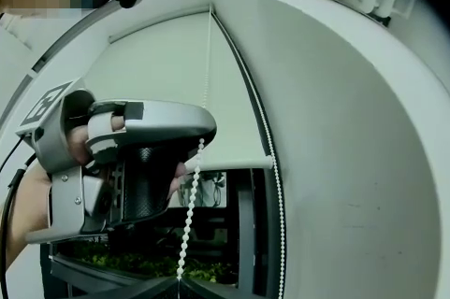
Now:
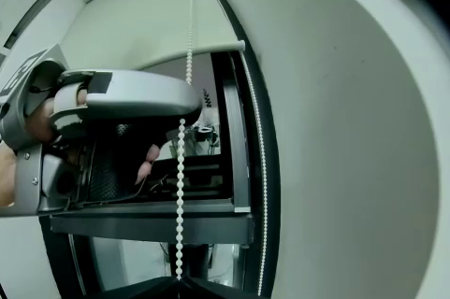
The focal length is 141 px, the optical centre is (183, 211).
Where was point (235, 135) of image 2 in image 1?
[244, 224]
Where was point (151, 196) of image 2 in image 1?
[155, 249]
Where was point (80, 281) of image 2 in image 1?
out of view
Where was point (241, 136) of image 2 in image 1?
[250, 226]
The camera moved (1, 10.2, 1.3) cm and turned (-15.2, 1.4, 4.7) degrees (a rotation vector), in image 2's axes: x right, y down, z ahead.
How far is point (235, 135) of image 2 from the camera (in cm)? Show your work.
In image 1: (244, 224)
Lens distortion: too large to triangulate
Estimated depth ≈ 26.3 cm
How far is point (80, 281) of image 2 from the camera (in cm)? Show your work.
In image 1: out of view, so can't triangulate
Estimated depth ≈ 58.6 cm
